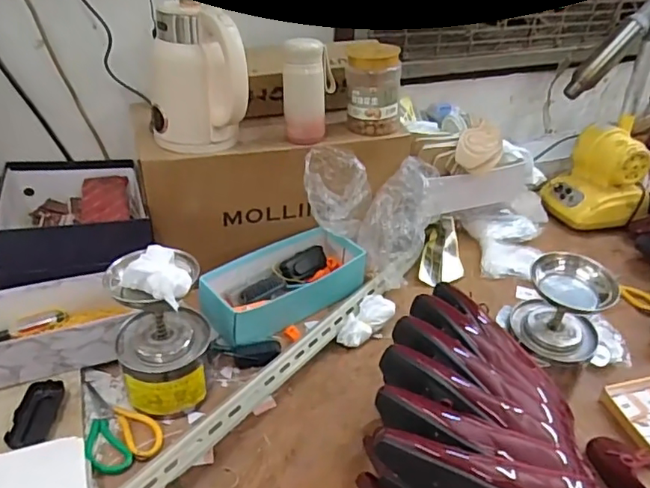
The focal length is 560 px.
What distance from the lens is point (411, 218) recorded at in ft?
3.55

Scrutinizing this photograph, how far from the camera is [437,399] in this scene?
0.61 metres

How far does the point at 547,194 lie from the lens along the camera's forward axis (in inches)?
54.18

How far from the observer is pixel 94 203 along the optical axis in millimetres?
1078

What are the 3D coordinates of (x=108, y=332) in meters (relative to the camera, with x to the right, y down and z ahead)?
(-0.335, 0.137, 0.866)

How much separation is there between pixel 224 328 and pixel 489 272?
1.841 ft

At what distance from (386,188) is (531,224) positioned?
400mm

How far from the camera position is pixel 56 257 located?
36.43 inches

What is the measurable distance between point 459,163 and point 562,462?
2.107 feet

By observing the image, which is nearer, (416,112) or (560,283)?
(560,283)

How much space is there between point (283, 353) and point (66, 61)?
0.66 metres

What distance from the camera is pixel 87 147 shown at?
3.724ft

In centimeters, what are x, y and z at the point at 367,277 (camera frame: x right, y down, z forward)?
(8.4, 6.6, 110.0)

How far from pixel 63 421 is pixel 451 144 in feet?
2.73

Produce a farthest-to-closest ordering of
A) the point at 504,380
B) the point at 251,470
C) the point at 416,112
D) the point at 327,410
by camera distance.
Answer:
the point at 416,112 > the point at 327,410 > the point at 251,470 > the point at 504,380

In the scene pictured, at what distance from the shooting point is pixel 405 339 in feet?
2.26

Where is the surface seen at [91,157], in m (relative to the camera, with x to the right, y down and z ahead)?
(-0.482, -0.178, 1.153)

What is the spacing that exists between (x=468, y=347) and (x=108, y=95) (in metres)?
0.85

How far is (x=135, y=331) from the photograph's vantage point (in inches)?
33.17

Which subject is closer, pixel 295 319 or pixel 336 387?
pixel 336 387

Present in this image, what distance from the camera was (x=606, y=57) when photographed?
121.5 cm

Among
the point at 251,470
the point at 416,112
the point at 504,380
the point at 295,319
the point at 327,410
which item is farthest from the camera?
the point at 416,112

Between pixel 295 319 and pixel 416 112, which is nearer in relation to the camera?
pixel 295 319
